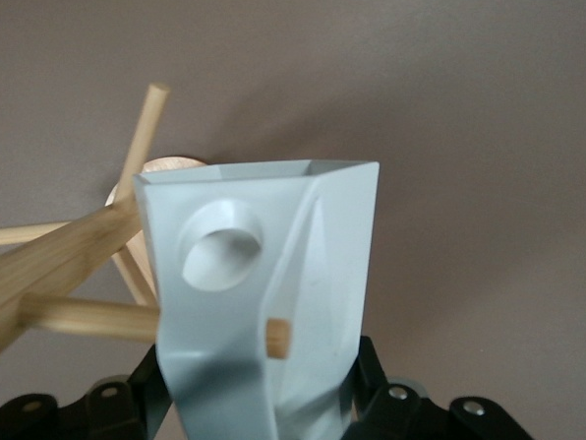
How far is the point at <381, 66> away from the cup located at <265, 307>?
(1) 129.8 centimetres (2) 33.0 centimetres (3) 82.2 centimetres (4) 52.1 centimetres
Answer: (2) 33.0 centimetres
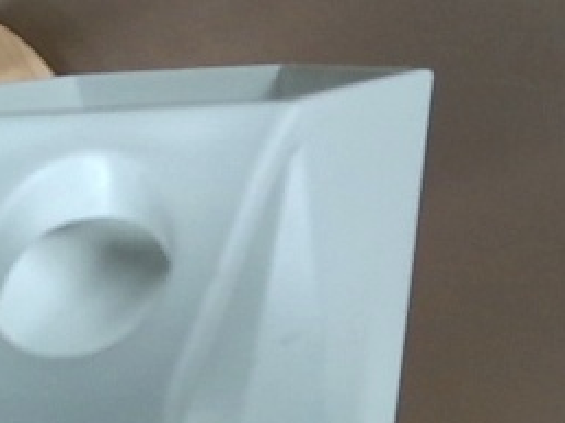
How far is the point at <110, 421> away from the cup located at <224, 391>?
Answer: 1.7 centimetres
